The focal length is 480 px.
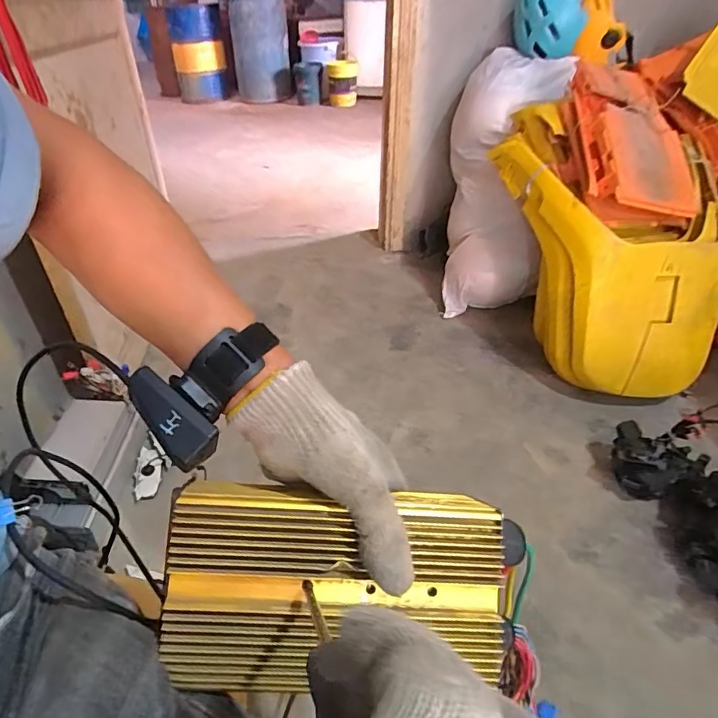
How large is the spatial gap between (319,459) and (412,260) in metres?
1.500

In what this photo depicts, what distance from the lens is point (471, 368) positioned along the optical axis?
4.279ft

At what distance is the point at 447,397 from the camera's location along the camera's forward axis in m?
1.193

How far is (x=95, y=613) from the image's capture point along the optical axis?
0.276 metres

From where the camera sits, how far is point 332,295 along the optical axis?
155.6 centimetres

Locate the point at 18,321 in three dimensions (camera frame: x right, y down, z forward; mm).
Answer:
(-752, -83, 979)

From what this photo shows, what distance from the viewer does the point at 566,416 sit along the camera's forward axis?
3.801 ft

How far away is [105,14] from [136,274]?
1261mm

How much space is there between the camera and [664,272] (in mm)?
1101

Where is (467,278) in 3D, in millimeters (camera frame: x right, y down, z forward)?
(312, -238, 1461)

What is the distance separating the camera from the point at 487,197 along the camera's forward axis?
141.2 cm

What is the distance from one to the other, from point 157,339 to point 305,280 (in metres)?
1.325

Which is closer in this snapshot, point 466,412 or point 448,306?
point 466,412

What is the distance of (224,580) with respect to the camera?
0.951 feet

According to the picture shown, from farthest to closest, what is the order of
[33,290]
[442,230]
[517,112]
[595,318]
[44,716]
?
[442,230] → [517,112] → [595,318] → [33,290] → [44,716]

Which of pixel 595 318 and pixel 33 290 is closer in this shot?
pixel 33 290

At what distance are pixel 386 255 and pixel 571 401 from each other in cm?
84.7

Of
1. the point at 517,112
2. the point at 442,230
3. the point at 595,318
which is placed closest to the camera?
the point at 595,318

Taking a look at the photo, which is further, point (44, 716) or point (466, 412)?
point (466, 412)

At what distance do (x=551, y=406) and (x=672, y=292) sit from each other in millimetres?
345

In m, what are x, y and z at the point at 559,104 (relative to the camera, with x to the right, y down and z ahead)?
(0.505, -0.651, 1.295)

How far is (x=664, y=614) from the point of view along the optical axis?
0.803m

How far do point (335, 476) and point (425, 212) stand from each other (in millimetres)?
1567
